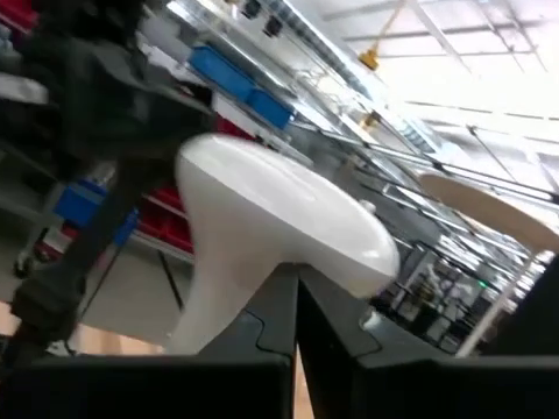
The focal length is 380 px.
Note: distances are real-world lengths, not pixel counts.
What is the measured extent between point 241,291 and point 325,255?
0.036 meters

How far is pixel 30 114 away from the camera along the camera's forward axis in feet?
0.649

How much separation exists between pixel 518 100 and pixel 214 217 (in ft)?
13.010

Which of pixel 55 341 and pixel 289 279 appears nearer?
pixel 289 279

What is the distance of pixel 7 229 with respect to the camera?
2228mm

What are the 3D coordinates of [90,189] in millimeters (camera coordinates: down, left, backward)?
(-123, 1139, -2189)

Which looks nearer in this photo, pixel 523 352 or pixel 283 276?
pixel 283 276

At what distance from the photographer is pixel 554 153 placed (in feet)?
12.213

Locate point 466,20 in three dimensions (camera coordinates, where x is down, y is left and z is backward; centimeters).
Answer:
(-140.3, -138.0, -285.4)

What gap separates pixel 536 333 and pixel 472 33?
257.1 cm

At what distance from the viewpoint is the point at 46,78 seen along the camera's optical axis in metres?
0.211

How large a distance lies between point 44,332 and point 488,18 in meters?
3.263

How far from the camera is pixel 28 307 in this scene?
482 millimetres

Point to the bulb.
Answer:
(233,296)

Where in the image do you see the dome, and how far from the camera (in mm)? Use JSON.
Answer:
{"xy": [278, 221], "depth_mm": 126}

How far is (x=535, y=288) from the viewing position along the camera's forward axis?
47.90 inches

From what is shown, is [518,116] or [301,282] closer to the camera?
[301,282]

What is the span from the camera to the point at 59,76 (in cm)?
21.3

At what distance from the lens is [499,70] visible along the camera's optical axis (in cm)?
315.4
